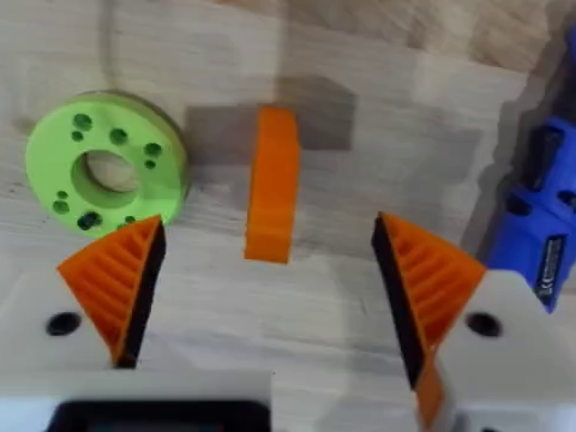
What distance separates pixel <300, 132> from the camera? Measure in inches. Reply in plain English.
Along the camera's viewing axis, pixel <300, 132> is 9.9 inches out.
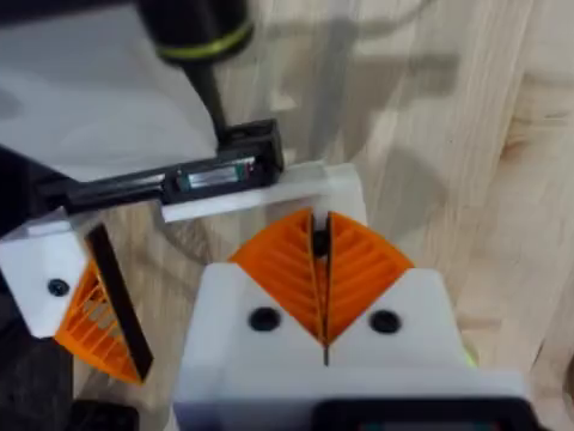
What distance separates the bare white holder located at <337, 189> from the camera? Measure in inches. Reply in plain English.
Along the camera's viewing axis, the bare white holder located at <337, 189> is 8.1 inches out.
